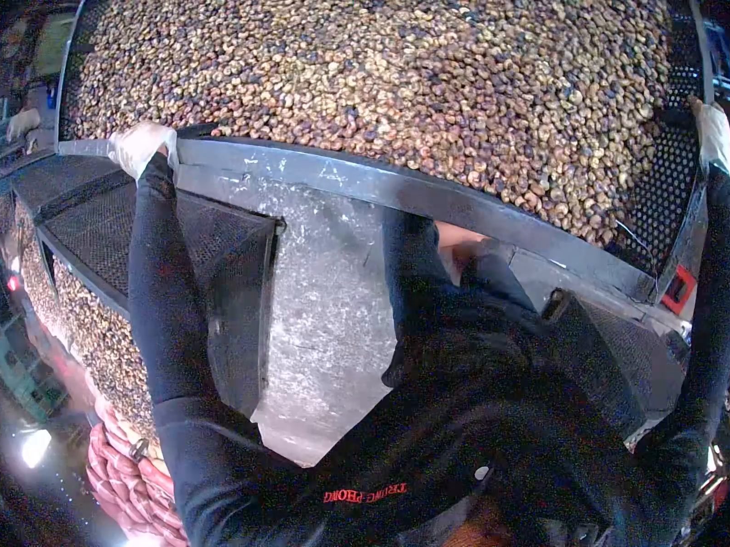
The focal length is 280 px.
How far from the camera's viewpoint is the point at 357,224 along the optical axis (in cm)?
130.9

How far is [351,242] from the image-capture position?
4.518 feet

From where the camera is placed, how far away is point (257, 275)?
123.1 centimetres

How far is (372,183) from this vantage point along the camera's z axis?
0.974 feet

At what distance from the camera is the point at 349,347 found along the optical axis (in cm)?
173.1

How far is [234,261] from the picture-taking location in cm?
102.4

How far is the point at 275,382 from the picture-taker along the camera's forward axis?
2043 millimetres

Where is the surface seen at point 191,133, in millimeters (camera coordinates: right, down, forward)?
(-455, -362, 559)

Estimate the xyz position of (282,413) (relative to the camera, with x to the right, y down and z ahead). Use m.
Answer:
(-0.776, 1.327, 2.332)

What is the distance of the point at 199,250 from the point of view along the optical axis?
88.8 cm

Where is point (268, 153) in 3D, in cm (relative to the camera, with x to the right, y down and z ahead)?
(-11.7, -14.4, 30.2)

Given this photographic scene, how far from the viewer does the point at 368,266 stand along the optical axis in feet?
4.709
